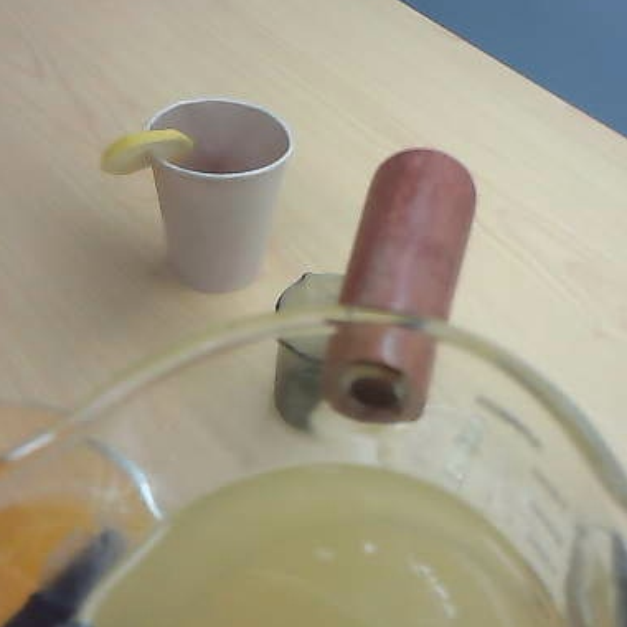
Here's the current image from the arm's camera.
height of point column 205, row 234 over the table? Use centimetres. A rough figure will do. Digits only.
5
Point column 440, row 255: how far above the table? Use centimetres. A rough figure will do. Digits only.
26
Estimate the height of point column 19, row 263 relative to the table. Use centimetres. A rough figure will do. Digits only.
0
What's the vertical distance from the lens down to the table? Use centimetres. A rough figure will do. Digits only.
33
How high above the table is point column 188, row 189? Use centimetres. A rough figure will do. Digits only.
8
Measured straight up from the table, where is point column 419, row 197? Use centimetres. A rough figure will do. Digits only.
26
